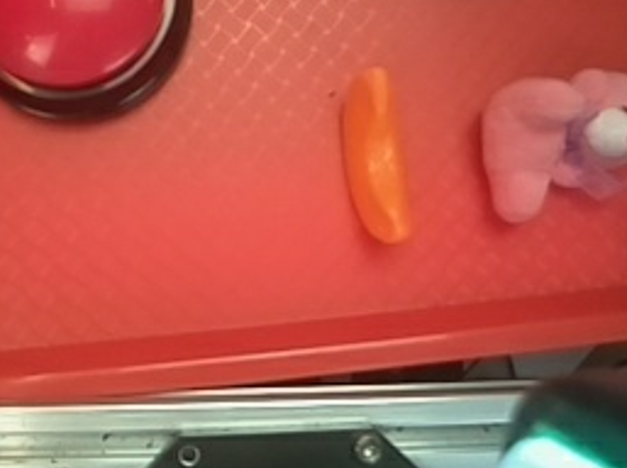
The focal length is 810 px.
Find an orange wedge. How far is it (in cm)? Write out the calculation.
Pixel: (374, 152)
Opposite edges: (361, 75), (385, 242)
Size in pixels = √((385 - 361)² + (242 - 75)²) = 169 px
Physical size ≈ 5.9 cm
Distance = focal length · physical size / size in pixels = 810 · 5.9 / 169 = 28.3 cm
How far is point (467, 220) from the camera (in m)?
0.303
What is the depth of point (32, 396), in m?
0.287
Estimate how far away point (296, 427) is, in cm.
28.9
